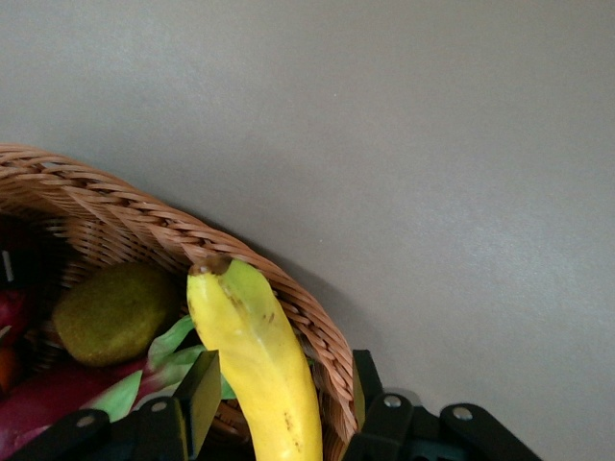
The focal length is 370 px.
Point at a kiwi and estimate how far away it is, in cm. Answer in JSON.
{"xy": [108, 319], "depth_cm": 20.8}
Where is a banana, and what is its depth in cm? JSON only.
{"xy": [240, 321], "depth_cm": 16.5}
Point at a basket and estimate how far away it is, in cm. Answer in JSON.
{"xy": [90, 220], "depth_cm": 25.3}
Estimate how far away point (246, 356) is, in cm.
17.2
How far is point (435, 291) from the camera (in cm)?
24.8
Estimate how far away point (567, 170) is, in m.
0.235
